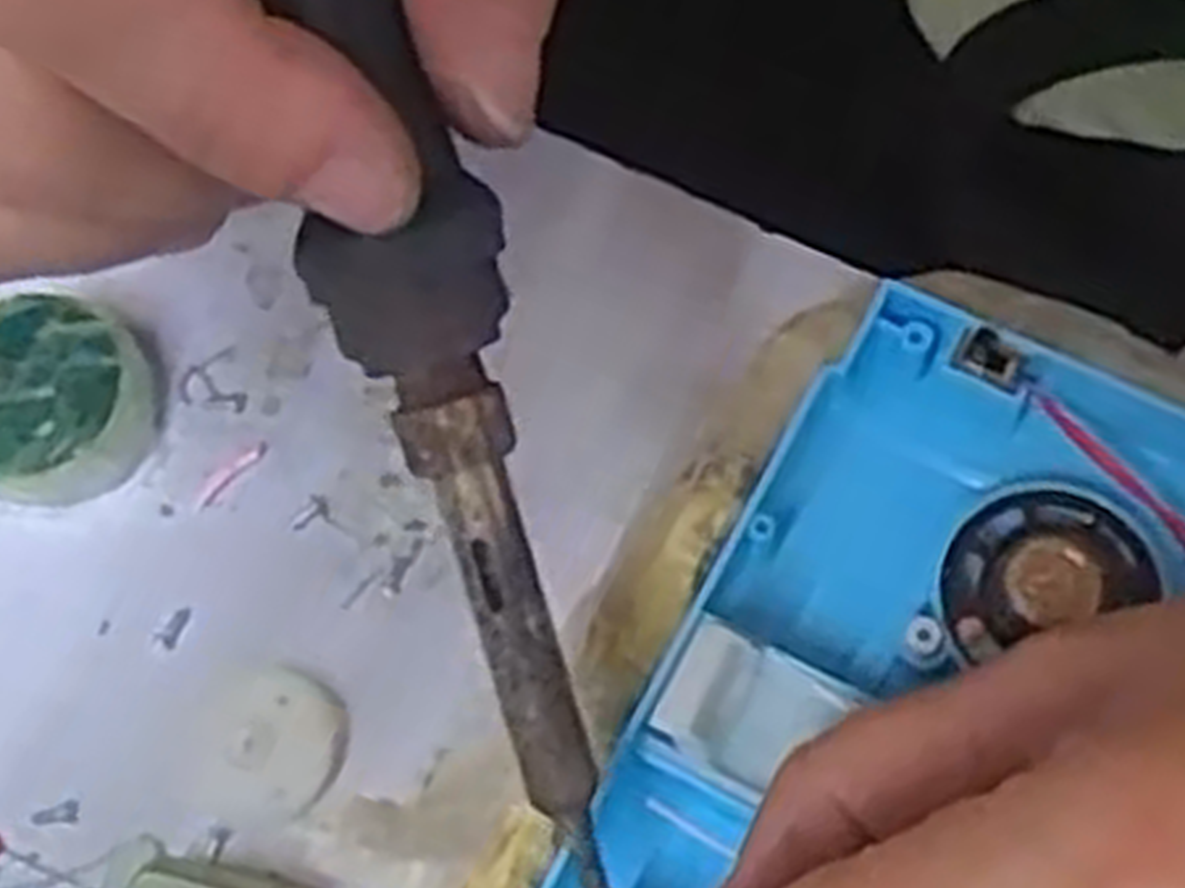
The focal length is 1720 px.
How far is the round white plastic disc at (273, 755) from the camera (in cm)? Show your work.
Endpoints: (273, 664), (273, 825)
Real size: about 2.4 cm
Apparent size = 825 - 664 = 161 px
Distance = focal length * real size / apparent size = 1720 * 2.4 / 161 = 25.6 cm
